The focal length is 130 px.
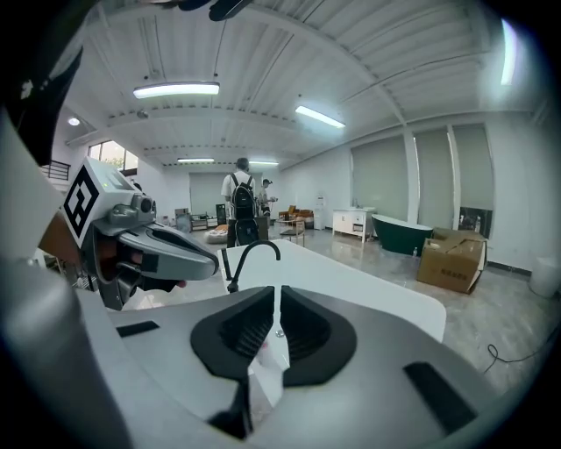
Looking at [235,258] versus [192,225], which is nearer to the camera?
[235,258]

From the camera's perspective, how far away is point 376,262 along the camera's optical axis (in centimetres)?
197.4

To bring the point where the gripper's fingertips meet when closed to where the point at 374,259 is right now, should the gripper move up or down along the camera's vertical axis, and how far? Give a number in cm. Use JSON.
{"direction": "down", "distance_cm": 63.0}

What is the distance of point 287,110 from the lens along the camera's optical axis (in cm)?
232.4

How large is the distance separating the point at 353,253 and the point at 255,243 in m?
2.457

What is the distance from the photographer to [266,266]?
1385mm

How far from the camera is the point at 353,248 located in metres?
2.695

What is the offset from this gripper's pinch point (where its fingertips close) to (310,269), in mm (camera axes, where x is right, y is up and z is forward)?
(264, -356, 982)

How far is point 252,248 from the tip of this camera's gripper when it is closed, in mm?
1316

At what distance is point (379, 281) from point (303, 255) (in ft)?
2.201

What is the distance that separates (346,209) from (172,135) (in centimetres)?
512.5

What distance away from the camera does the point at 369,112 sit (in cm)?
208.9

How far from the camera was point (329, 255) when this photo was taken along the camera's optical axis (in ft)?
8.104

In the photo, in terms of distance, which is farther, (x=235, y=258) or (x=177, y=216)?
(x=177, y=216)

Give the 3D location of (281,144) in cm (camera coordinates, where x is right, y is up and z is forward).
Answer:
(3.4, 266.2, 414.4)

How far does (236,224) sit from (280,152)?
4.128m

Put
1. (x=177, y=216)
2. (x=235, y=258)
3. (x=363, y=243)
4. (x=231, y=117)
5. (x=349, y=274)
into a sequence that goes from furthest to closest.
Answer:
(x=177, y=216) > (x=363, y=243) > (x=231, y=117) > (x=235, y=258) > (x=349, y=274)

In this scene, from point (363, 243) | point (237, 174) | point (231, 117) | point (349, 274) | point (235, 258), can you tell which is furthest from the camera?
point (363, 243)

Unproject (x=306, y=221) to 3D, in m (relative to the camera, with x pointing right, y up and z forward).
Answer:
(0.963, 0.029, 4.937)

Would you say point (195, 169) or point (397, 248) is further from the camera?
point (195, 169)

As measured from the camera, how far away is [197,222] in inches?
216.90

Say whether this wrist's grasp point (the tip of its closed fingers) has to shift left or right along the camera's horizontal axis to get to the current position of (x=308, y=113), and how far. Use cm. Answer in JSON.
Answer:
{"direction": "right", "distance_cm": 51.8}

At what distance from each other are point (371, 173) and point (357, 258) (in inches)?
96.27

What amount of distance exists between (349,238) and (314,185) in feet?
8.214

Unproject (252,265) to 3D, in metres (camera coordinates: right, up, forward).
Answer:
(-0.298, -0.446, 1.317)

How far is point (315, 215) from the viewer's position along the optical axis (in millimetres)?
4799

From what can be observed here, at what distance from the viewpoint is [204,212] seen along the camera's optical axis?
572.7 cm
